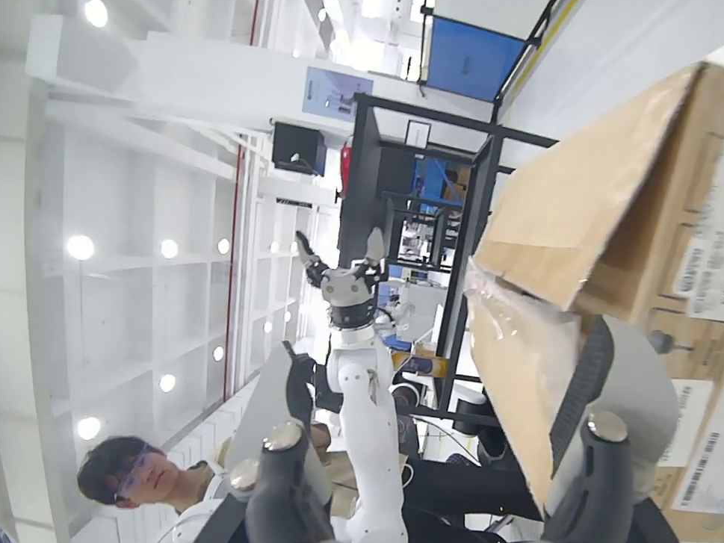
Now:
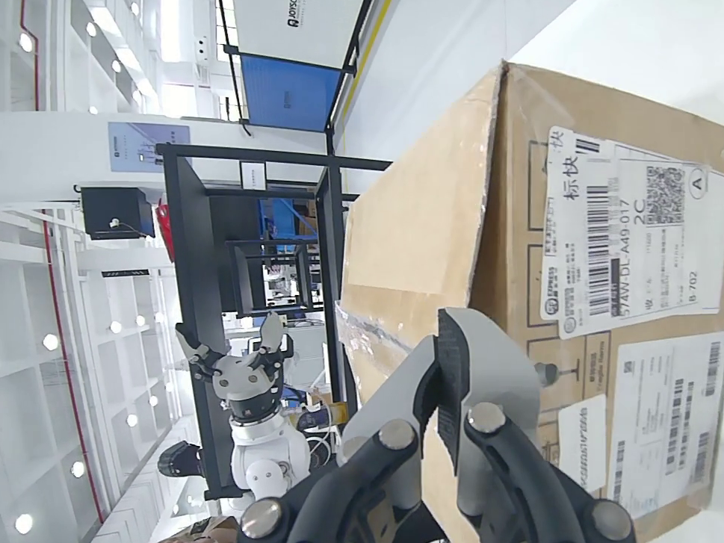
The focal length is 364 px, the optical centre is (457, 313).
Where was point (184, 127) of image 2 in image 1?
[369, 81]
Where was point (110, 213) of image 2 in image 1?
[293, 148]
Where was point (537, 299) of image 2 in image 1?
[674, 273]
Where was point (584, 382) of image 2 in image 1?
[696, 363]
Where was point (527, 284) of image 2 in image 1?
[669, 257]
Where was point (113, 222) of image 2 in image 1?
[294, 156]
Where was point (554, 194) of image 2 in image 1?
[719, 183]
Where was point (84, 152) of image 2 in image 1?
[282, 90]
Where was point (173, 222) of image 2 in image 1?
[352, 164]
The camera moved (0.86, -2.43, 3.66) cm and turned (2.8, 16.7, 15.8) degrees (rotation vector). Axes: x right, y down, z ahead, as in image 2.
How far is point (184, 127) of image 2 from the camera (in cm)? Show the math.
Match in image 1: (369, 81)
Lens distortion: too large to triangulate
Depth by eye: about 292.6 cm
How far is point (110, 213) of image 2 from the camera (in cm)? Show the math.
Match in image 1: (293, 148)
Lens distortion: too large to triangulate
Depth by eye: about 265.6 cm
